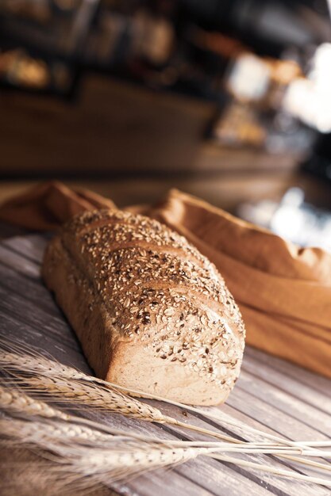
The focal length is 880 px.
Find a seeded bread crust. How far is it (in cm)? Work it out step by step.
Pixel: (147, 307)
Opposite edges: (64, 227), (231, 389)
Span in pixels = √((231 - 64)² + (389 - 227)²) = 233 px
True span ≈ 18.0 cm
Distance = focal length · true span / span in pixels = 880 · 18.0 / 233 = 68.0 cm
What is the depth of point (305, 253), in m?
0.76
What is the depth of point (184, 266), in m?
0.70
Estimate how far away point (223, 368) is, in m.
0.68
